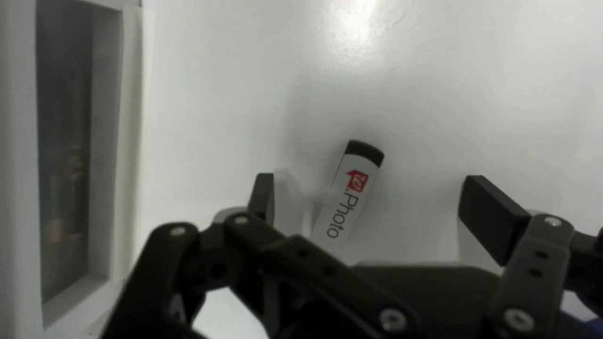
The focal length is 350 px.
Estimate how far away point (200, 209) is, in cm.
19.9
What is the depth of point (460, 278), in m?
0.091
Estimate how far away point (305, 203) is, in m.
0.185
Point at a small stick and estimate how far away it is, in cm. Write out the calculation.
Position in the image: (346, 194)
Endpoints: (329, 190), (364, 205)
Size in pixels = sqrt((364 - 329)**2 + (205 - 190)**2) = 38 px
True size ~ 1.8 cm
Distance = focal length * true size / size in pixels = 350 * 1.8 / 38 = 16.6 cm
